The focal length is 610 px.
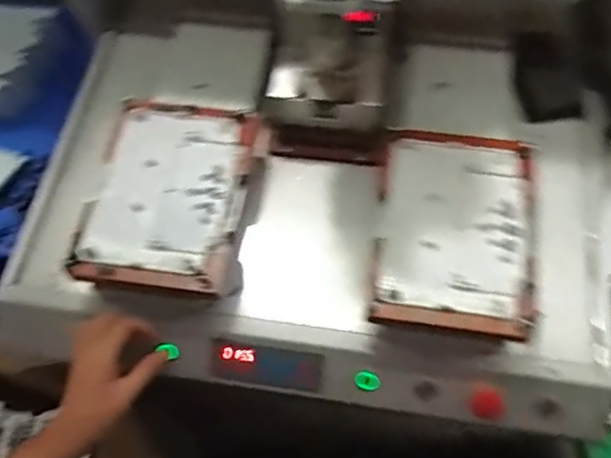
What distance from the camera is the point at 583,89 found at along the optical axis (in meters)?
0.761

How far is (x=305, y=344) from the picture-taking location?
2.052 ft

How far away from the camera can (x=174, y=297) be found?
622mm

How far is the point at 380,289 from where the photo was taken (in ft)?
1.910

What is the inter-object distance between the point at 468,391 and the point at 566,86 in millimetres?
406

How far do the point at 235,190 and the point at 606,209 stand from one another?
427mm

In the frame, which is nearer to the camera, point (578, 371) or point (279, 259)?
point (578, 371)

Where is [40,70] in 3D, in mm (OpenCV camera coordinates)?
(-376, -226, 868)

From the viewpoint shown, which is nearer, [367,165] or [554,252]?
[554,252]

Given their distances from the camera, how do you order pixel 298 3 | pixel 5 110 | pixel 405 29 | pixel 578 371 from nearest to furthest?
pixel 298 3 → pixel 578 371 → pixel 405 29 → pixel 5 110

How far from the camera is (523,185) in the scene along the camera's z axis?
630mm

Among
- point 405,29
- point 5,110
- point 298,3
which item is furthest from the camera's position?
point 5,110

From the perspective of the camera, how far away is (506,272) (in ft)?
1.914

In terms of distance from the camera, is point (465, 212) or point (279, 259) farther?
point (279, 259)

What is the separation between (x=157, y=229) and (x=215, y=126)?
0.436 feet

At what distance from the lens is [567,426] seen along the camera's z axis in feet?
1.968

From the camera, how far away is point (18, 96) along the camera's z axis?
0.880 meters

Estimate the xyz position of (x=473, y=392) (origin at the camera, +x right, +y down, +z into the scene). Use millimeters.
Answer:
(166, 162, 605)

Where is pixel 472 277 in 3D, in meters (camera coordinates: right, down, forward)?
(0.159, 0.046, 0.581)

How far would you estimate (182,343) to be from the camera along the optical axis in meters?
0.638

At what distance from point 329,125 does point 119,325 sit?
1.044 ft

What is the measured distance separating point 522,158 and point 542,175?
0.285 feet

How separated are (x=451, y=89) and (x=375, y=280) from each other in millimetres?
286
